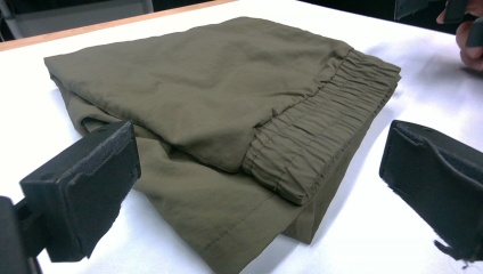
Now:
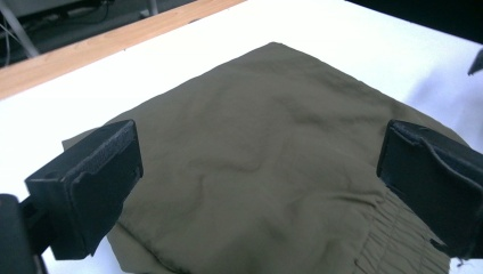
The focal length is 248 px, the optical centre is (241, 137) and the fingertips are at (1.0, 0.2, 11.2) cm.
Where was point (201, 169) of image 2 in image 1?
[159, 79]
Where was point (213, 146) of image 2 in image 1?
[174, 69]
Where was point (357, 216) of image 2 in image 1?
[286, 98]
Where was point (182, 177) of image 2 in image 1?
[141, 79]
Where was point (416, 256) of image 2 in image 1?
[331, 118]
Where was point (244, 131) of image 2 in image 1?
[202, 62]
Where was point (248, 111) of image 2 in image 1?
[209, 50]
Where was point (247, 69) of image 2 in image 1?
[214, 30]
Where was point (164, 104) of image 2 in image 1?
[137, 43]
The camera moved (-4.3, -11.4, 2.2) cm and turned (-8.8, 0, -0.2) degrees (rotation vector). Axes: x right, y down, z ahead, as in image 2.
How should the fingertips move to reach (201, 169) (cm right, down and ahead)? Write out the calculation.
Same point in image 1: (159, 79)
Lens distortion: small
Without the rotation = (159, 79) rotated by (8.8, 0, 0.2) degrees = (155, 37)
Shift in y = 37 − 169 = -132 px
Pixels from centre = 37 − 137 = -100 px
Depth = (focal length × move down − pixels from centre × move ahead) ÷ shift = (248 × (-11.4) − (-100) × 2.2) ÷ (-132) = (-2827.2 − (-220)) ÷ (-132) = -2607.2 ÷ (-132) = 19.8 cm
Right of the camera = (x − centre x) × depth ÷ focal length = (201 − 241) × 19.8 ÷ 248 = -3.2 cm
Down from the camera = (y − centre y) × depth ÷ focal length = (169 − 137) × 19.8 ÷ 248 = 2.6 cm
Offset = (right, down, depth) − fingertips = (-3.2, 2.6, 19.8) − (1.0, 0.2, 11.2) = (-4.2, 2.4, 8.6) cm
Between the fingers? no
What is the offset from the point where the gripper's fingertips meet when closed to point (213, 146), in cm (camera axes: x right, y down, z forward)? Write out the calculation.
Same point in image 1: (174, 69)
Lens distortion: small
Without the rotation = (174, 69) rotated by (8.8, 0, 0.2) degrees = (171, 26)
Shift in y = 26 − 146 = -120 px
Pixels from centre = 26 − 137 = -111 px
Depth = (focal length × move down − pixels from centre × move ahead) ÷ shift = (248 × (-11.4) − (-111) × 2.2) ÷ (-120) = (-2827.2 − (-244.2)) ÷ (-120) = -2583 ÷ (-120) = 21.5 cm
Right of the camera = (x − centre x) × depth ÷ focal length = (213 − 241) × 21.5 ÷ 248 = -2.4 cm
Down from the camera = (y − centre y) × depth ÷ focal length = (146 − 137) × 21.5 ÷ 248 = 0.8 cm
Offset = (right, down, depth) − fingertips = (-2.4, 0.8, 21.5) − (1.0, 0.2, 11.2) = (-3.4, 0.6, 10.3) cm
Between the fingers? no
